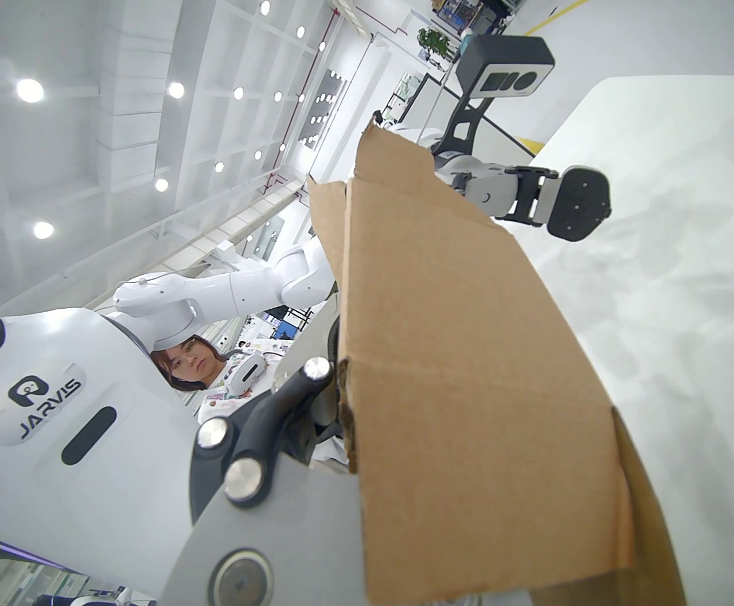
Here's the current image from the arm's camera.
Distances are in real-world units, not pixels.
A straight line from the point at (473,51) to the point at (162,481) would be 56.5 cm long.
From the point at (285,216) to the point at (321,93) it is 254.8 cm.
Out of the point at (321,93) and the point at (162,481), the one further from the camera is the point at (321,93).
Taking the point at (254,543) as the reference, the point at (301,423) is farther away by 2.7 cm.
Of the two, the point at (473,51) and the point at (285,216), the farther is the point at (285,216).
The photo places the point at (176,206) at a depth of 484.2 cm.
